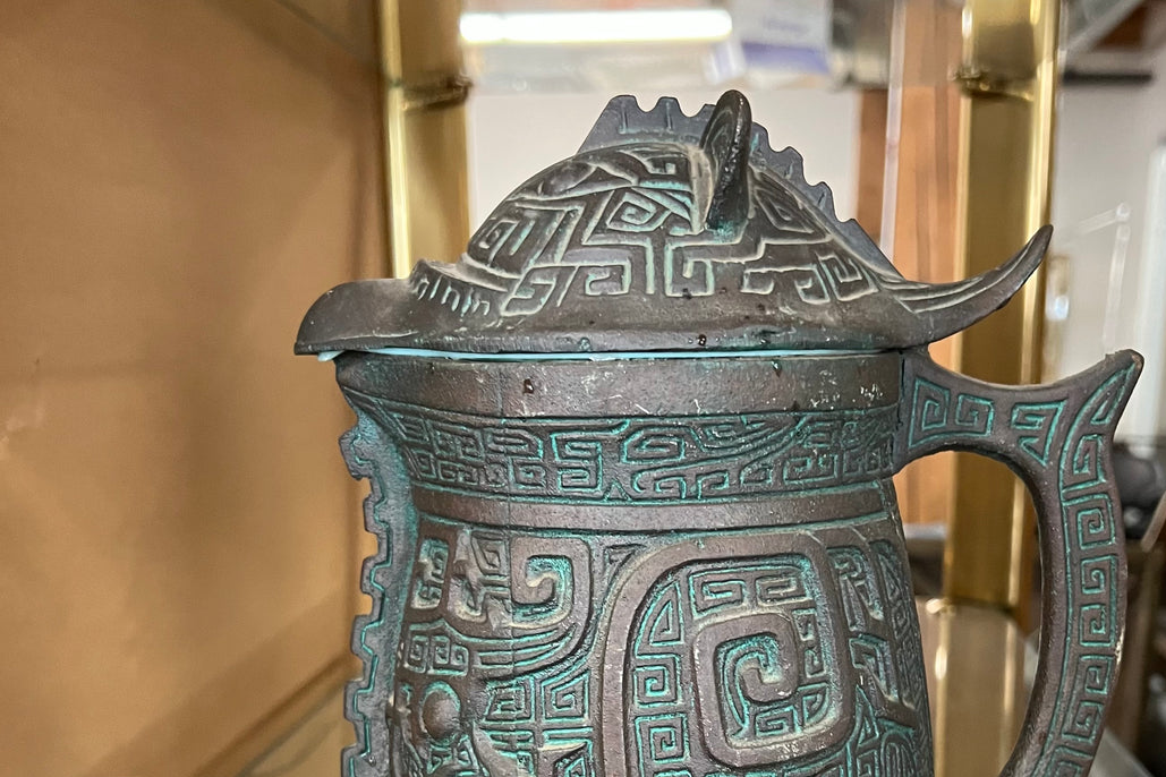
Input: need distance the bronze vessel at pixel (689, 647) to the vessel lid at pixel (661, 258)
Give it in m.
Output: 0.08 m
Input: The vessel lid at pixel (661, 258), length end to end? Give it in m.
Output: 0.15 m
Input: The vessel lid at pixel (661, 258) — depth? Give it in m.
Output: 0.41 m
Input: distance from camera to the vessel handle at pixel (1067, 618)? Give it in m.
Output: 0.44 m
